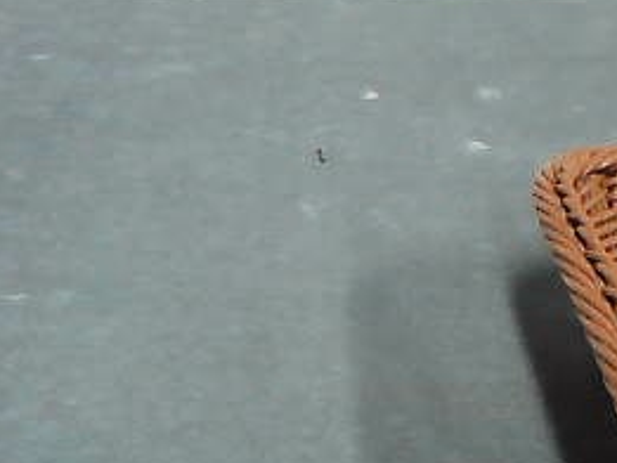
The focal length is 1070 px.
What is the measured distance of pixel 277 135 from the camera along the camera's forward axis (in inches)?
20.90

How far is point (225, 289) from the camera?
1.323 ft

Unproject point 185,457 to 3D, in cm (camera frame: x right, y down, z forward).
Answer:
(-3.6, 6.7, 31.8)

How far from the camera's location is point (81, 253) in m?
0.427

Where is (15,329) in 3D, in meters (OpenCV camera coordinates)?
(-0.100, 0.034, 0.380)

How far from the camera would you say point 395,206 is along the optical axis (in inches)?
18.34

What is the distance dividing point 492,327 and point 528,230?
0.079m

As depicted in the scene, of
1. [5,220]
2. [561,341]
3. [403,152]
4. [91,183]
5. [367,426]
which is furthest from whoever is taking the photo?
[403,152]

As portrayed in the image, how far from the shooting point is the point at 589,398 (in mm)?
342

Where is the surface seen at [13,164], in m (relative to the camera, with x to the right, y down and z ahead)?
(-0.131, -0.029, 0.500)

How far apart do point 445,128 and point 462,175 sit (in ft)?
0.181

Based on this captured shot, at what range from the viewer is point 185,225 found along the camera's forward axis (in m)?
0.449

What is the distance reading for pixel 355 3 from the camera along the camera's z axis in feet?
2.378

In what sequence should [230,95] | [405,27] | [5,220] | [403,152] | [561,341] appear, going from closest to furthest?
1. [561,341]
2. [5,220]
3. [403,152]
4. [230,95]
5. [405,27]

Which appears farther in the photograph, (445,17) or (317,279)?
(445,17)

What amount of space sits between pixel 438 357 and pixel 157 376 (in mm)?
94

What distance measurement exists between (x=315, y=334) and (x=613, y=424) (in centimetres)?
10.8

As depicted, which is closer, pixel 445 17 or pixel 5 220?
pixel 5 220

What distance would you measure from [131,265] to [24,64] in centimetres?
23.8

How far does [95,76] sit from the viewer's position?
0.601 m

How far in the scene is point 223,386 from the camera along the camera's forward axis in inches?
13.77

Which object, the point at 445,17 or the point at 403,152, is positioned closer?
the point at 403,152

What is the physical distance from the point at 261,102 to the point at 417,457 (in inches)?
11.44
